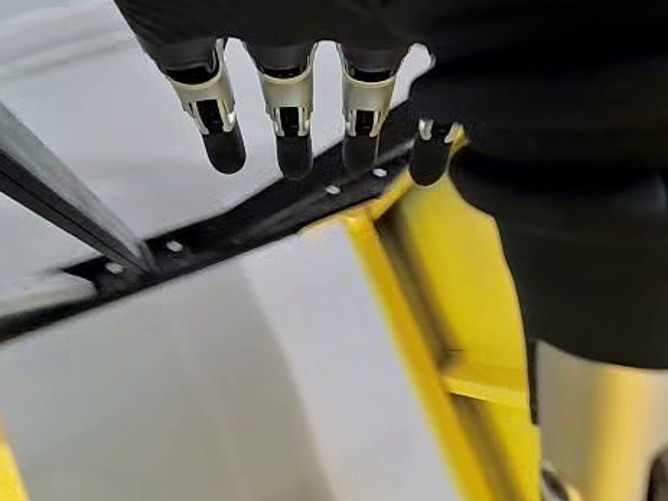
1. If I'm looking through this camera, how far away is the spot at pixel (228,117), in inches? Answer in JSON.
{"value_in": 6.1}
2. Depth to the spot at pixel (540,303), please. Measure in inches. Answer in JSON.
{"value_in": 2.7}
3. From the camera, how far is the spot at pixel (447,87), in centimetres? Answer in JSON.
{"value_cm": 6.7}
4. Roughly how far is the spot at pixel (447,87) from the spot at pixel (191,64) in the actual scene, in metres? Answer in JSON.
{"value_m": 0.074}
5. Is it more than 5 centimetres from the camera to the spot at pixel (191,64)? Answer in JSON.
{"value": true}
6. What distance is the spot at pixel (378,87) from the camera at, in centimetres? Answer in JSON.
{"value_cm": 15.9}
